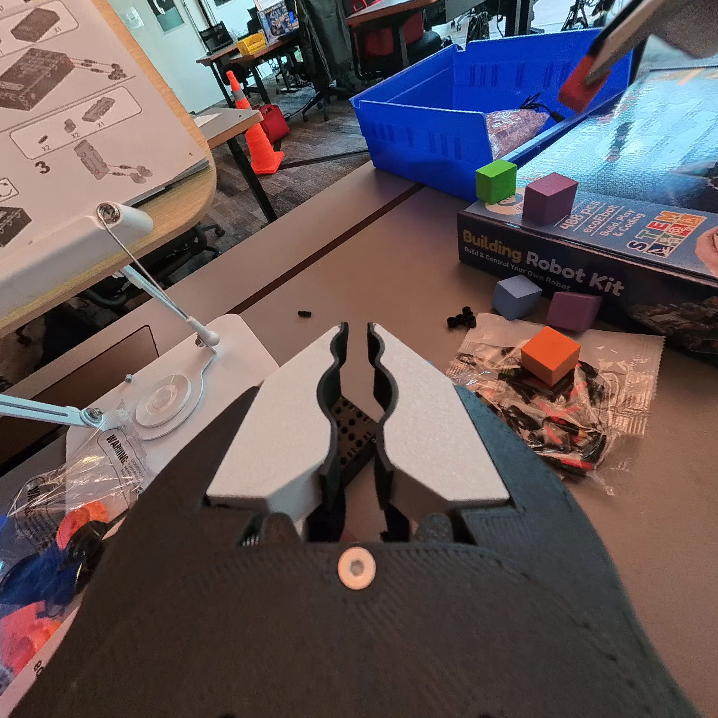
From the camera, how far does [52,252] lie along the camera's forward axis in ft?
0.54

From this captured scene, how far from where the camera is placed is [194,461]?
71 mm

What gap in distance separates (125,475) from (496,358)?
12.74 inches

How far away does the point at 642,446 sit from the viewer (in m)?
0.18

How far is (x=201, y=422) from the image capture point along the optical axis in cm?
29.2

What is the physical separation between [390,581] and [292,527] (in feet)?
0.07

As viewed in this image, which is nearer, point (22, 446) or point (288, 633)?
point (288, 633)

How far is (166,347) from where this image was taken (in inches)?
15.34

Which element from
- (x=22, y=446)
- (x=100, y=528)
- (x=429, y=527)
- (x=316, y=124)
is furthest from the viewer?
(x=316, y=124)

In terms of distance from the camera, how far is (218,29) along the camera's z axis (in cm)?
439.1

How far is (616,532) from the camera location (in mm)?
166

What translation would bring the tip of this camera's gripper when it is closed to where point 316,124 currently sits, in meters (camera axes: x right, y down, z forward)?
(-0.482, -2.642, 3.265)

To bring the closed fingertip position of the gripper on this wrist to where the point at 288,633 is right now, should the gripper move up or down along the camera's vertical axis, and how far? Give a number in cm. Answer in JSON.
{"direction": "down", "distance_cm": 5.4}

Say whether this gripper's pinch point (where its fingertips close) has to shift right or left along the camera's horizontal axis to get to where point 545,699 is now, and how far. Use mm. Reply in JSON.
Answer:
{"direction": "right", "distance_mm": 23}

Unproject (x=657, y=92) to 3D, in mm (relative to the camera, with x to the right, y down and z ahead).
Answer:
(309, -276, 312)

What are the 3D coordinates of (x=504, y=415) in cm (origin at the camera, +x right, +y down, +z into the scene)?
(10.2, 4.0, 21.1)

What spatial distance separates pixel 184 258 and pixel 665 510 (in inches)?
58.24

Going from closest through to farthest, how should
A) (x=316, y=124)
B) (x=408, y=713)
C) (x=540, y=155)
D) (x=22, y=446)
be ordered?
(x=408, y=713) → (x=540, y=155) → (x=22, y=446) → (x=316, y=124)

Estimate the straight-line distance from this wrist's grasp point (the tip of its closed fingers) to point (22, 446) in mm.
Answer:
452

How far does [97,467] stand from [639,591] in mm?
383

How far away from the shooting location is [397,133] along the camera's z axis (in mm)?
424

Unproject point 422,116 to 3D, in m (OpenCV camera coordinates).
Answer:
(0.077, -0.293, 0.364)

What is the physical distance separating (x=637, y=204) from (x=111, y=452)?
476 mm

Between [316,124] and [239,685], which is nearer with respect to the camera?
[239,685]

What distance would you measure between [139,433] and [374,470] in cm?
24.2

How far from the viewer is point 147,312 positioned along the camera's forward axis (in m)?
0.46

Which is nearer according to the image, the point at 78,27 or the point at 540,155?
the point at 78,27
